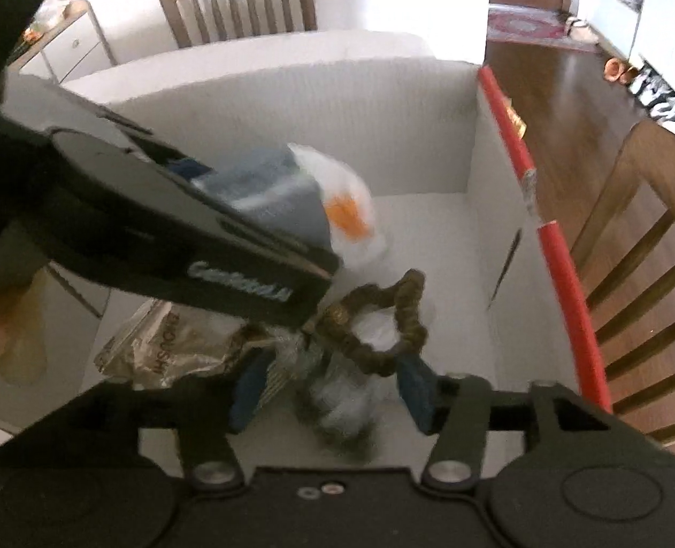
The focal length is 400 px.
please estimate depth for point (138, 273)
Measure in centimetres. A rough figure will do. Roughly 8 centimetres.
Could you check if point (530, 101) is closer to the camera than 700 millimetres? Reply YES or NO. NO
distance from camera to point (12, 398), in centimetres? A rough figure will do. About 16 centimetres from the camera.
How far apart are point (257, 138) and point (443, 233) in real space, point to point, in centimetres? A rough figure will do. It comes to 14 centimetres.
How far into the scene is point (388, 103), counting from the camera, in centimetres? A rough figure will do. I'd estimate 23 centimetres.
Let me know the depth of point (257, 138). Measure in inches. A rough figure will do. 10 inches.
